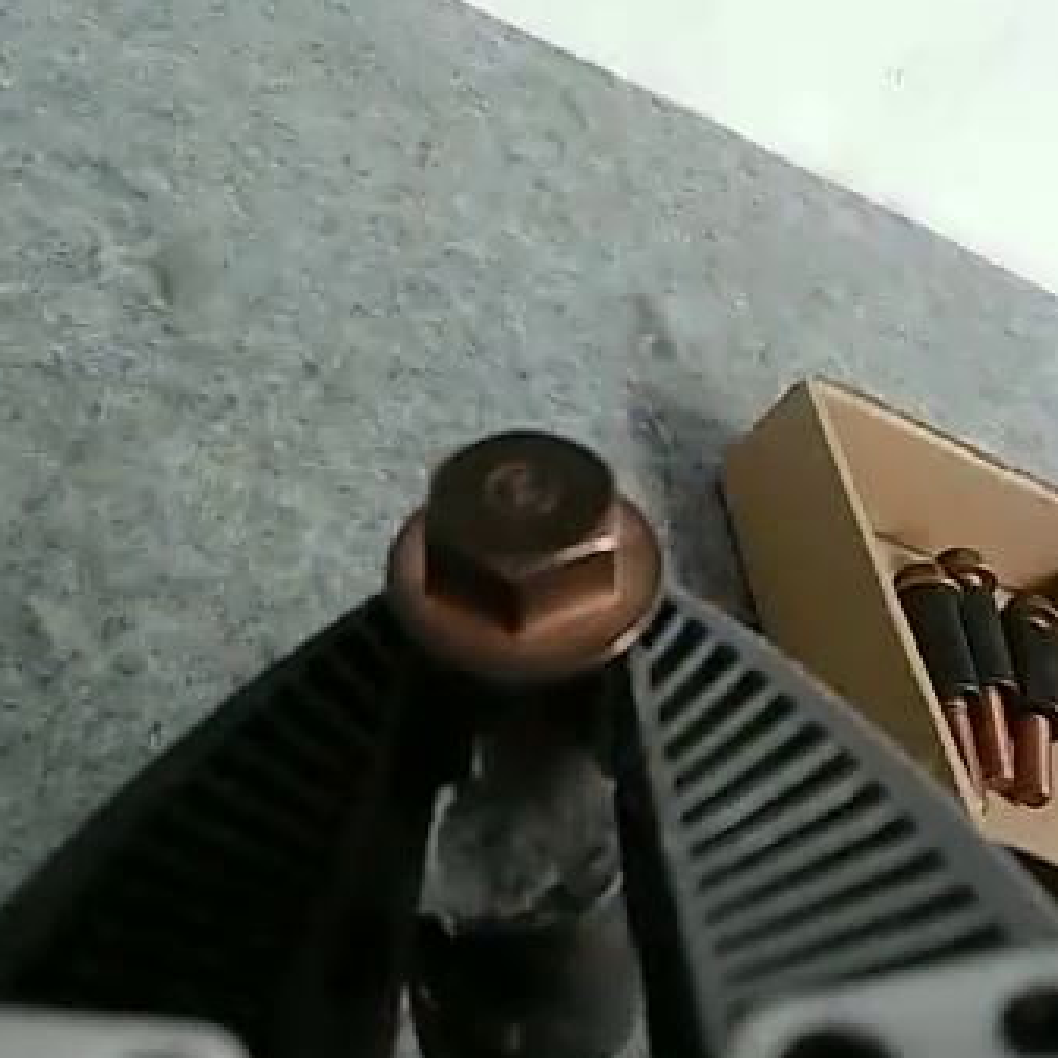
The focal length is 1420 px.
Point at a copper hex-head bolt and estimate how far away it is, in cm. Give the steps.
Location: (524, 574)
Endpoints: (435, 475), (614, 653)
Apparent size = √((614 − 435)² + (653 − 475)²) = 252 px
Actual size ≈ 2.1 cm
Distance from the camera = focal length × actual size ÷ apparent size = 1420 × 2.1 ÷ 252 = 11.8 cm
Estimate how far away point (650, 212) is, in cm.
43.5
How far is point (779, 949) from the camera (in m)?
0.08
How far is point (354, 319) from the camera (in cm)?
31.8
